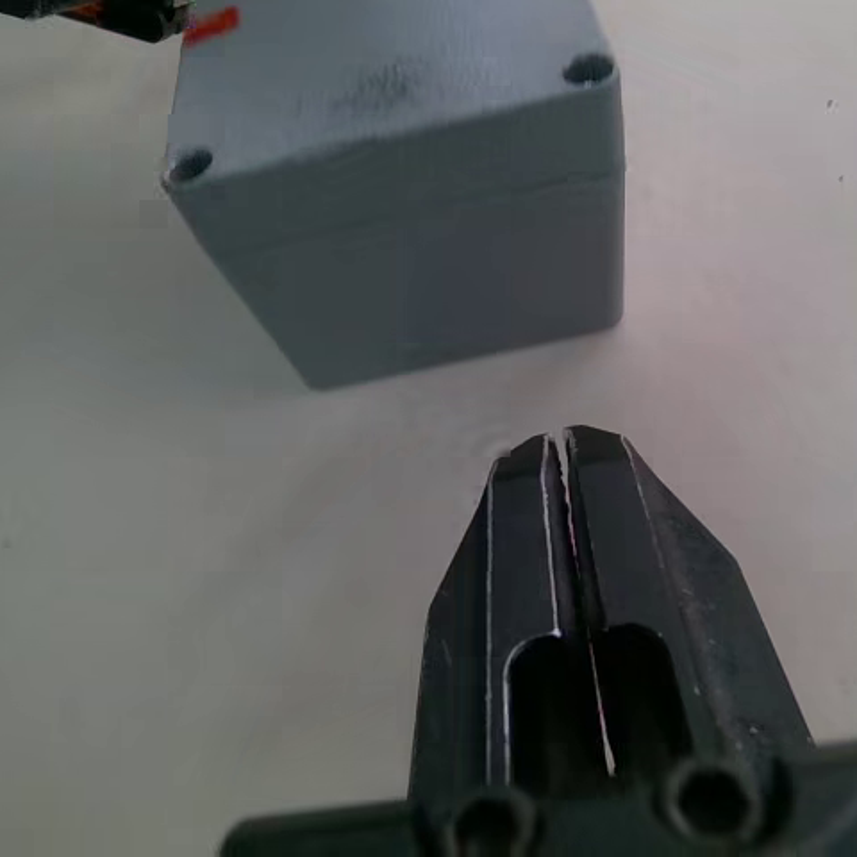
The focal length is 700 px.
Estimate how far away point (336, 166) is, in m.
0.098
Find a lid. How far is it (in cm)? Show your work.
Location: (386, 81)
Opposite edges: (170, 125), (620, 125)
Apparent size = 620 − 170 = 450 px
Physical size ≈ 6.7 cm
Depth = focal length × physical size ÷ apparent size = 700 × 6.7 ÷ 450 = 10.4 cm
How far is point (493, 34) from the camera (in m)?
0.101
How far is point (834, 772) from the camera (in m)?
0.050
